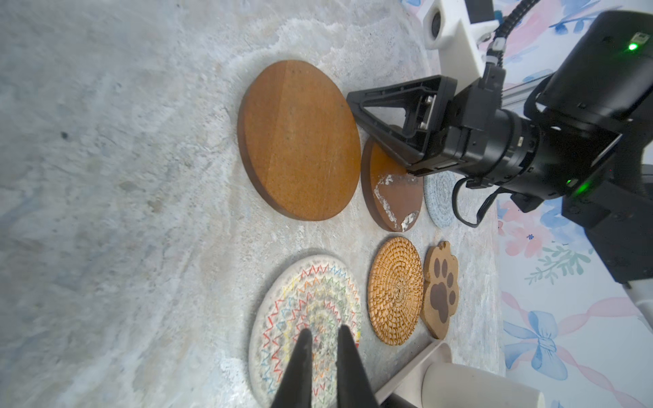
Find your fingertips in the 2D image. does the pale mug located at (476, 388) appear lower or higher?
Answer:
lower
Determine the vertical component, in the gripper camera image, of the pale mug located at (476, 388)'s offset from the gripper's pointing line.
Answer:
down 18.0 cm
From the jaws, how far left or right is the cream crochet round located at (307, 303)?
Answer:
left 0.9 cm
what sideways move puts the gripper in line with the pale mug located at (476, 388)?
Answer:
right 16.8 cm
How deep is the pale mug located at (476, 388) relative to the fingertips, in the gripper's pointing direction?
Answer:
7.4 cm
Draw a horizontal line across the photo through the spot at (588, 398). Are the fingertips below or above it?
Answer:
above
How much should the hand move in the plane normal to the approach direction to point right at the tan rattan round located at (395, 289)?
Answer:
right 8.2 cm and down 9.5 cm
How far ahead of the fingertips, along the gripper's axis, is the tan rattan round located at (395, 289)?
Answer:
12.2 cm
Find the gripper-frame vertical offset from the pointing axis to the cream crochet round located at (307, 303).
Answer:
down 4.3 cm
